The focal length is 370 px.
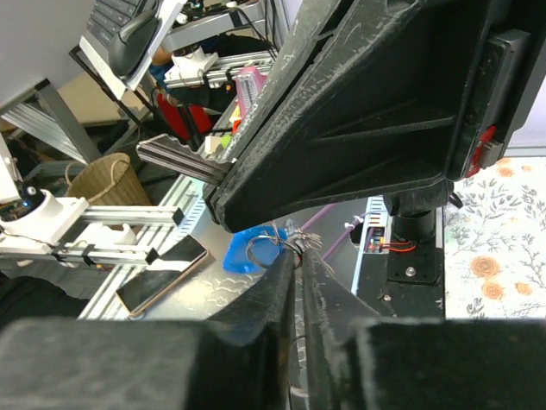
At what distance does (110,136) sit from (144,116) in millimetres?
295

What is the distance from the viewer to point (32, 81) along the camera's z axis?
6.387 ft

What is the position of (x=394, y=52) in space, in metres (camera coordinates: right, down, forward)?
(0.035, -0.043, 0.104)

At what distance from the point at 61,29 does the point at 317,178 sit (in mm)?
2428

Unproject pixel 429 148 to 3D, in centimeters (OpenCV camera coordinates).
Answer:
(5.5, -2.0, 12.7)

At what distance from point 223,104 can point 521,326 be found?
1.44 meters

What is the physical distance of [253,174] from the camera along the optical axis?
109mm

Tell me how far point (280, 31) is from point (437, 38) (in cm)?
68.5

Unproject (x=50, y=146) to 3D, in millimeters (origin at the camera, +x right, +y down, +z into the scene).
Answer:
(-1448, -382, 2535)

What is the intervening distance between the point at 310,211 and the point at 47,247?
55.1cm

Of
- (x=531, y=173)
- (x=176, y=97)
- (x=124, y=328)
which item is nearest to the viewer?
(x=124, y=328)

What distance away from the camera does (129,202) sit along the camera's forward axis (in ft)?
6.91

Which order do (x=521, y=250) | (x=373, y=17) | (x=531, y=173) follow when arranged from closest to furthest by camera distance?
(x=373, y=17) → (x=521, y=250) → (x=531, y=173)

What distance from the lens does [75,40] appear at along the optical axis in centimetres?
214.0

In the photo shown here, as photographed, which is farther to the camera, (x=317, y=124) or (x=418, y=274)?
(x=418, y=274)

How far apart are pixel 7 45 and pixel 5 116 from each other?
1.713ft

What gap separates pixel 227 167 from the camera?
116mm

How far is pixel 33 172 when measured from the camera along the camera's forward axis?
2517 millimetres

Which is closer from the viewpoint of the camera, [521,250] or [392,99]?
[392,99]

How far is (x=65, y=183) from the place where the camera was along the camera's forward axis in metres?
2.25

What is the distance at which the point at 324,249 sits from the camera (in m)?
0.62

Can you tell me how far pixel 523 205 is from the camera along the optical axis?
575 millimetres
